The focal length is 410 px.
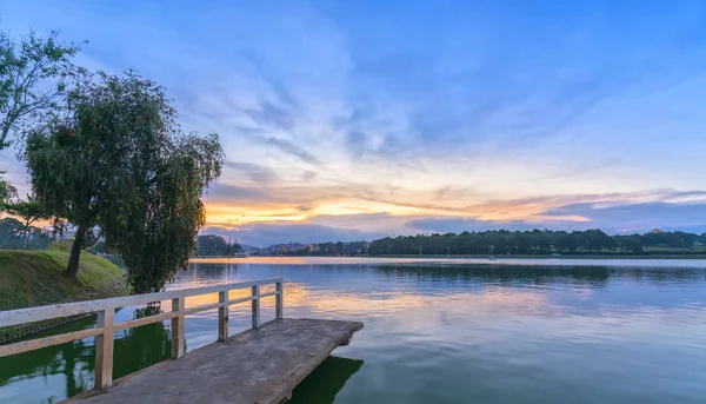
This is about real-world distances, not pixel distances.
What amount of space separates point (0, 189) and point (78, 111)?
14.3ft

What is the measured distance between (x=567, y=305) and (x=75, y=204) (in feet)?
71.0

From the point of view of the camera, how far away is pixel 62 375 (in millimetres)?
8484

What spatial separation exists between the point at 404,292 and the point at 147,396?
22.7 meters

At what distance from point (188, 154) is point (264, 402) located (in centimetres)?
1177

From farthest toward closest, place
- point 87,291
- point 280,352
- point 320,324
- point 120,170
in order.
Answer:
point 87,291
point 120,170
point 320,324
point 280,352

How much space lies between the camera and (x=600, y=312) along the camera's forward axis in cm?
1794

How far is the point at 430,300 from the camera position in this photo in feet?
72.4

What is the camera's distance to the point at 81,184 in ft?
44.9

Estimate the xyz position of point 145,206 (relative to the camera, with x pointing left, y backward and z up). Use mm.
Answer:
(7490, -14711, -170)

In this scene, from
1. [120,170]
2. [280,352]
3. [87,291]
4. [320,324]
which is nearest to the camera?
[280,352]

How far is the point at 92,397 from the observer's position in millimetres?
5219

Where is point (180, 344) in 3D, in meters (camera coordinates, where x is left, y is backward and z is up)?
(3.08, -7.28, -2.54)

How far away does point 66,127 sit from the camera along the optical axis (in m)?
14.4

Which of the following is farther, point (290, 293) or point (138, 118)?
point (290, 293)

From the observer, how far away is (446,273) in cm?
4944

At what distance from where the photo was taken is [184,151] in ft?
49.6

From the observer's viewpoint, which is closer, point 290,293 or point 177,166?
point 177,166

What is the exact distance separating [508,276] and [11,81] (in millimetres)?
43186

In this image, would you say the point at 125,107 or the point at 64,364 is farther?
the point at 125,107

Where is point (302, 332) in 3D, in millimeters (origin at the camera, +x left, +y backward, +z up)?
(1224, -9984, -3197)

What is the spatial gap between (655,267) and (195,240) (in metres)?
78.1

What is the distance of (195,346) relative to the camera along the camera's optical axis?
437 inches
